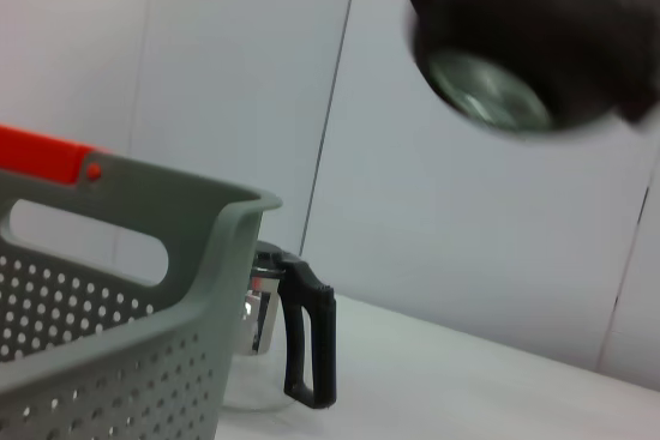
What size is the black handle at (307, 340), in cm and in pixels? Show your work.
Physical size: about 10.6 cm
Edge pixels: (307, 263), (307, 405)
Size in the image = 405 - 263 = 142 px
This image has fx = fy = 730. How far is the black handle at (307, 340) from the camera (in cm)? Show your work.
Depth = focal length * physical size / size in the image = 730 * 10.6 / 142 = 54.5 cm
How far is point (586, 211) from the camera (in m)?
0.838
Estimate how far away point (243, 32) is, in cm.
75.5
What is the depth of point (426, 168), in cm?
90.1
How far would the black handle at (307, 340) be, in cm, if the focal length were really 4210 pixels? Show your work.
Depth = focal length * physical size / size in the image = 4210 * 10.6 / 142 = 314.3 cm
